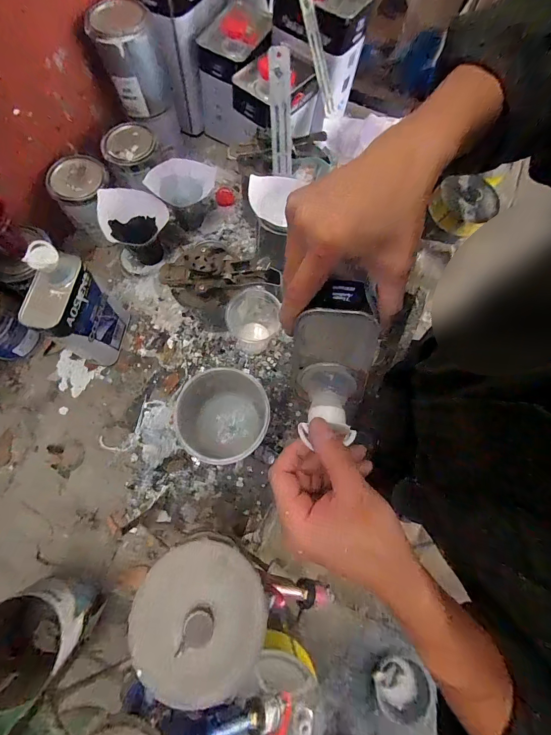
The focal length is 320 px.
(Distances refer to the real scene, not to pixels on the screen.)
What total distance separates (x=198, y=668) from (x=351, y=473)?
175 mm

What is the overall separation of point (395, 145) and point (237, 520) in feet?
1.764

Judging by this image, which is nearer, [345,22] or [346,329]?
[346,329]

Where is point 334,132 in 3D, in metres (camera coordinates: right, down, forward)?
(0.120, -0.492, 0.641)

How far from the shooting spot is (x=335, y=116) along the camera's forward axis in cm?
62.1

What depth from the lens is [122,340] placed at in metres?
0.591

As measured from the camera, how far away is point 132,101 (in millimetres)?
553

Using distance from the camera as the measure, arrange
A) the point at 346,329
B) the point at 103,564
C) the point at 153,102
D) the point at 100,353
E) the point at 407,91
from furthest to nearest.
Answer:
the point at 407,91, the point at 153,102, the point at 100,353, the point at 103,564, the point at 346,329

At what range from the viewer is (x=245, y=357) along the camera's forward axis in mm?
602

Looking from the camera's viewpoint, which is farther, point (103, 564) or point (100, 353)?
point (100, 353)

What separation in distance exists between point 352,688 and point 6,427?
1417 millimetres

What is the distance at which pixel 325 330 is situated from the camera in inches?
9.63

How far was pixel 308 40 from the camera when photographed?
54.5 cm

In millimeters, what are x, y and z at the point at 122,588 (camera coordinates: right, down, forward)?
(-232, 329, 503)

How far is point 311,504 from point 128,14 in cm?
76.6

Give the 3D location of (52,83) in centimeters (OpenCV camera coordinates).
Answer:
(-39.3, -50.1, 50.5)

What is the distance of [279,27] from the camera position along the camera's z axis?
56.8 centimetres

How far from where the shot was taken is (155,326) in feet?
2.007

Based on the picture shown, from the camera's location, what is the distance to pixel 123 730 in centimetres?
31.1

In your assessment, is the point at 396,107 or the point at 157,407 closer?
the point at 157,407

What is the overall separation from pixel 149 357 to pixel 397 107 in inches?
46.42

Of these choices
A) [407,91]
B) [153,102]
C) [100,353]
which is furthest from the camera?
[407,91]

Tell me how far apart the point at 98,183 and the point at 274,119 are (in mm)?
327
